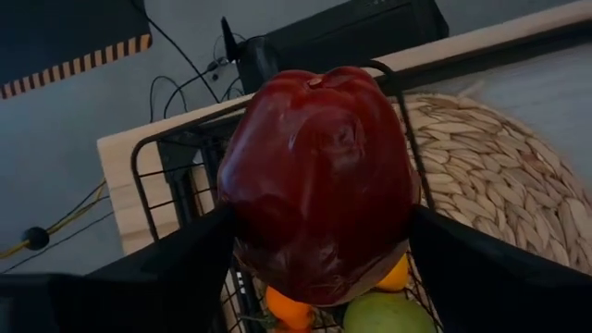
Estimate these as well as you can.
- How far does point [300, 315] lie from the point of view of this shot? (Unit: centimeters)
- around 29.4cm
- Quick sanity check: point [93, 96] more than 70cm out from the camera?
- yes
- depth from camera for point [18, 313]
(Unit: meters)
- around 0.034m
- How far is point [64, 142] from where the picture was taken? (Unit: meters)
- around 1.431m
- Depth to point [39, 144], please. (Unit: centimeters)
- around 146.5cm
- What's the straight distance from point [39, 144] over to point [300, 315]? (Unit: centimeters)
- around 175.7cm
